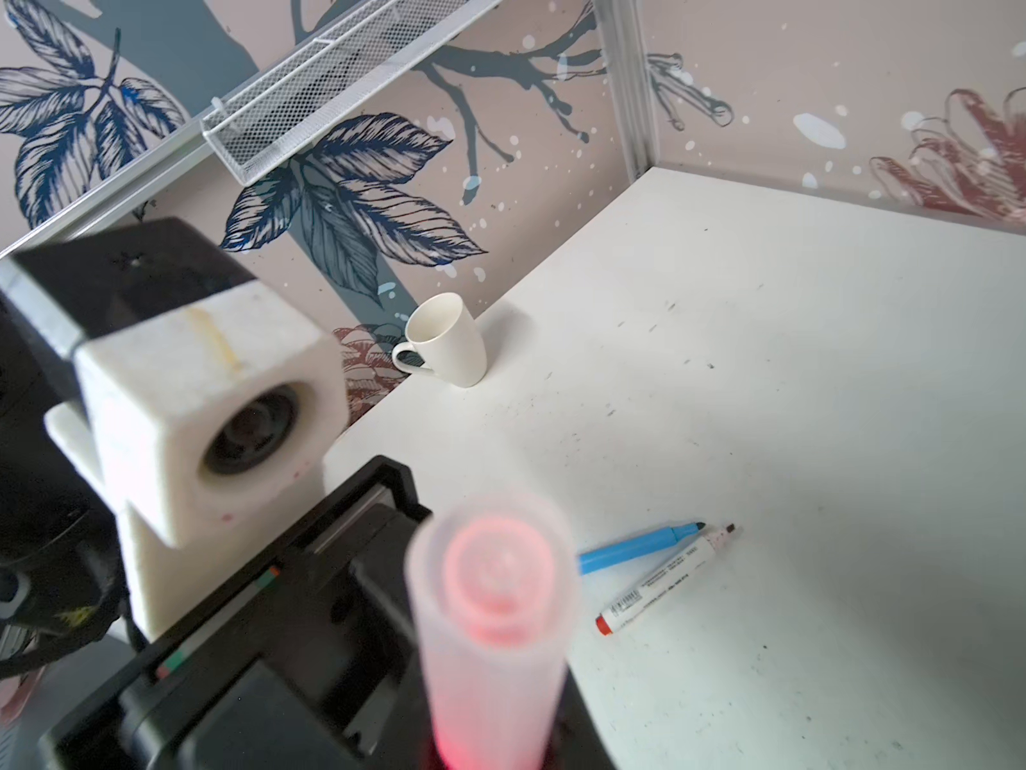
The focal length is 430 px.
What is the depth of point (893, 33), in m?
0.416
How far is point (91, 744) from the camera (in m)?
0.091
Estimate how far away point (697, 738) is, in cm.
28.8
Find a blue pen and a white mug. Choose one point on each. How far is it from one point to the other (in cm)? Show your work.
Blue pen: at (594, 559), depth ≈ 37.2 cm
White mug: at (440, 330), depth ≈ 55.9 cm
Difference across the image ≈ 25.5 cm
Depth difference = 55.9 - 37.2 = 18.7 cm
Distance = sqrt(difference across the image^2 + depth difference^2) = sqrt(25.5^2 + 18.7^2) = 31.6 cm
